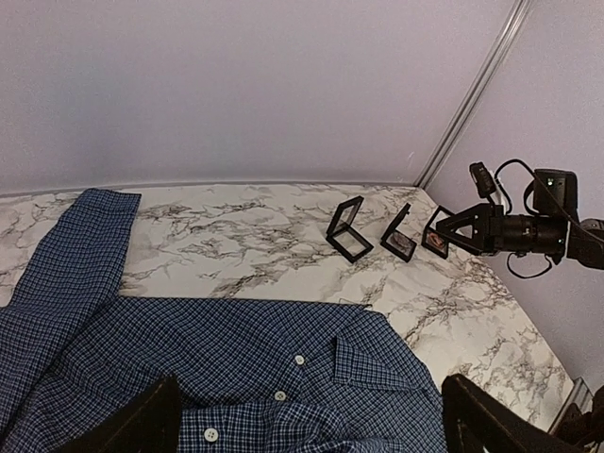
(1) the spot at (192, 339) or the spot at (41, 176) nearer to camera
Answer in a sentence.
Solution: The closer one is the spot at (192, 339).
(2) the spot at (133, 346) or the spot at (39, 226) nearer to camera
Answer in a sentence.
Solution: The closer one is the spot at (133, 346).
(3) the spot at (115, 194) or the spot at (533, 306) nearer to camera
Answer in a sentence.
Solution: The closer one is the spot at (115, 194).
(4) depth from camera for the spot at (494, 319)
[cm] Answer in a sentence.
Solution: That's 58.3 cm.
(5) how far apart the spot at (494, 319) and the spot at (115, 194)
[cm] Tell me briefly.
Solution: Around 77.3 cm.
